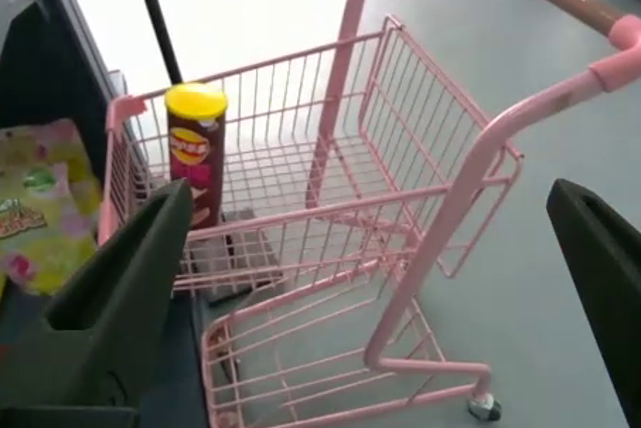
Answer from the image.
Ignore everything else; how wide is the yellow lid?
Around 65 millimeters across.
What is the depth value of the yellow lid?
520 millimeters.
